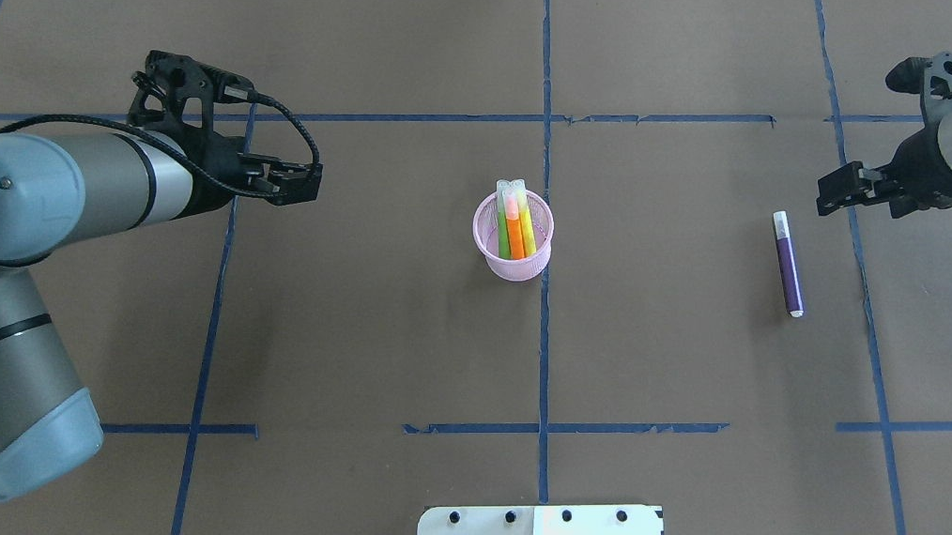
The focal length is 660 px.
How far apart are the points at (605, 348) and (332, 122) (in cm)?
47.2
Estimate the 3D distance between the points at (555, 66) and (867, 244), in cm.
47.8
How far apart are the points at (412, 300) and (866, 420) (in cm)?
55.5
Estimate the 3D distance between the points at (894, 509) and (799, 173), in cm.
40.9
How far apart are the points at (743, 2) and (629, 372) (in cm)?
56.4
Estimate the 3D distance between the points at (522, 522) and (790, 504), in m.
0.30
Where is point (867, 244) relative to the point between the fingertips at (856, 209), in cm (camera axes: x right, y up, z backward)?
5.5, -4.6, -9.1
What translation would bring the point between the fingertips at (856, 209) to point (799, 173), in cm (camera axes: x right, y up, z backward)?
-1.9, 4.6, -12.8
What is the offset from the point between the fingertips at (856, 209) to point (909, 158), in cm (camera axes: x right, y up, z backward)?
-1.1, 5.1, 13.3
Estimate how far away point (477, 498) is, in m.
0.73
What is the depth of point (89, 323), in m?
0.79
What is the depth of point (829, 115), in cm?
90.2
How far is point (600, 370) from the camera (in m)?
0.78
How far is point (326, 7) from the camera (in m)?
0.96
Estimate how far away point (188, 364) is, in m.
0.78
